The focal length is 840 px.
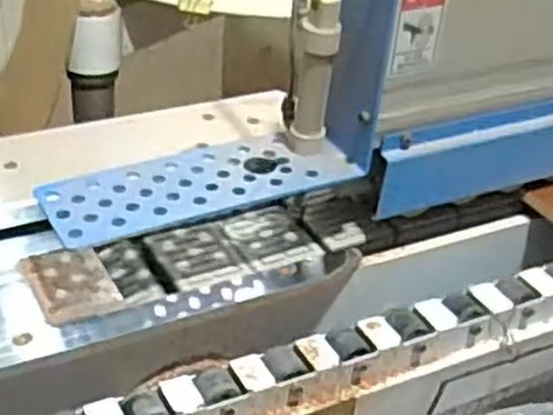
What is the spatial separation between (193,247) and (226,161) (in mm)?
74

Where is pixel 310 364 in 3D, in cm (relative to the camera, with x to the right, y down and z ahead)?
(2.3, 10.4, 54.7)

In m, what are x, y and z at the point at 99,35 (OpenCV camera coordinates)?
(-0.234, -0.225, 1.125)

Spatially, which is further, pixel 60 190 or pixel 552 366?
pixel 552 366

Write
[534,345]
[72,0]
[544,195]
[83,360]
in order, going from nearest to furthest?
[83,360] → [534,345] → [544,195] → [72,0]

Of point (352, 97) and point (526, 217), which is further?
point (526, 217)

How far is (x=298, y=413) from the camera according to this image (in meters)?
0.548

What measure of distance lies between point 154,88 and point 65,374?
1.858m

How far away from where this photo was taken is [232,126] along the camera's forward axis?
757 millimetres

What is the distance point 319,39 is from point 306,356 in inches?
8.60

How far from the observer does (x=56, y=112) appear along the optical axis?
3.722 ft

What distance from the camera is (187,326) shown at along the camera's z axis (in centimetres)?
60.6

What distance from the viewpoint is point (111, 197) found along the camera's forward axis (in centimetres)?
57.8

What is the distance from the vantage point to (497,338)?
2.038 feet

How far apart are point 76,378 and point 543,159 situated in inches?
16.50

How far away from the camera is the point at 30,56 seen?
46.95 inches

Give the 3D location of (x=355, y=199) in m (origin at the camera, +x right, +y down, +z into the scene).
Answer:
(0.066, -0.006, 0.719)

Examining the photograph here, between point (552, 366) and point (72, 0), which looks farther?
point (72, 0)

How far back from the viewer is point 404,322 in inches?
23.12

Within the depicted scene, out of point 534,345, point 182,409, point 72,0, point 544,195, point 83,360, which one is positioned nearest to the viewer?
point 182,409

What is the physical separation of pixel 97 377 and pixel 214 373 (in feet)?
0.341

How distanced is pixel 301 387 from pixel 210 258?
5.47 inches

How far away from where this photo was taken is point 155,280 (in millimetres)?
611
